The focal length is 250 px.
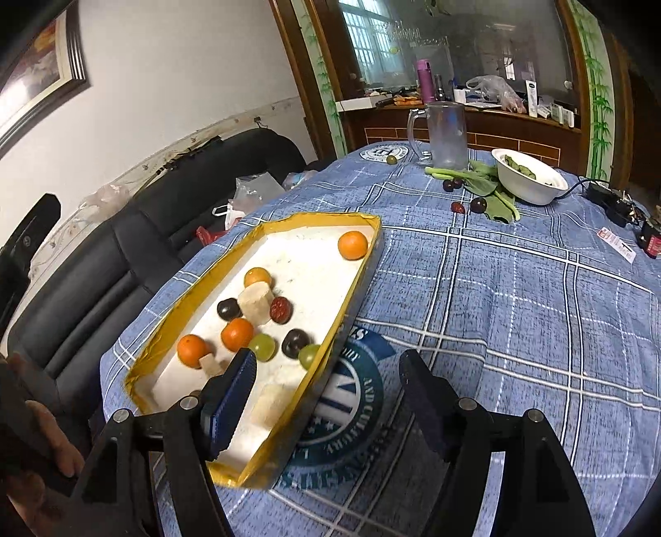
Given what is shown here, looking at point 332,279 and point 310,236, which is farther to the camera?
point 310,236

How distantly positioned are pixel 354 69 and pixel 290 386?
1.56 m

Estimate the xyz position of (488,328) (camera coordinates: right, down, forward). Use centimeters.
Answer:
(14.3, 3.8, 18.9)

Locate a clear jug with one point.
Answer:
(444, 132)

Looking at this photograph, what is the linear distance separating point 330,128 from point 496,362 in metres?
1.64

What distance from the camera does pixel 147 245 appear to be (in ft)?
2.61

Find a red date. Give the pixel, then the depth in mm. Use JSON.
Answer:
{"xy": [281, 310], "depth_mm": 247}

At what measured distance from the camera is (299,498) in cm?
12.7

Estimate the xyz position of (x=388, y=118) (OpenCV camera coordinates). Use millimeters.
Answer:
(298, -799, 999)

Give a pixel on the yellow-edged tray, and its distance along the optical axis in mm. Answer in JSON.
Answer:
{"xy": [355, 289], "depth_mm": 212}

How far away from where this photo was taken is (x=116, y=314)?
0.72 meters

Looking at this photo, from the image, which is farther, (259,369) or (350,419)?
(259,369)

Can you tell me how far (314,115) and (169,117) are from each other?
0.85m

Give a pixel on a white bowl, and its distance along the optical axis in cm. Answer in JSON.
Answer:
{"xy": [531, 182], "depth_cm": 26.2}

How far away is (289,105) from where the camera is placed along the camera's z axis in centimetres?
138.0

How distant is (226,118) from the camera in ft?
3.66

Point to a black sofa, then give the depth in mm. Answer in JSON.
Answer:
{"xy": [124, 248], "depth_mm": 736}

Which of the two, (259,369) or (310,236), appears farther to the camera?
(310,236)

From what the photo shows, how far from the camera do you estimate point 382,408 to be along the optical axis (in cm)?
16.8

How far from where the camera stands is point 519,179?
0.911ft

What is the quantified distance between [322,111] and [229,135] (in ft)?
1.93

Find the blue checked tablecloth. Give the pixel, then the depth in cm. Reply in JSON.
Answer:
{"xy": [517, 331], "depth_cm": 17.7}

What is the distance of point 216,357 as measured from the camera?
23.7cm
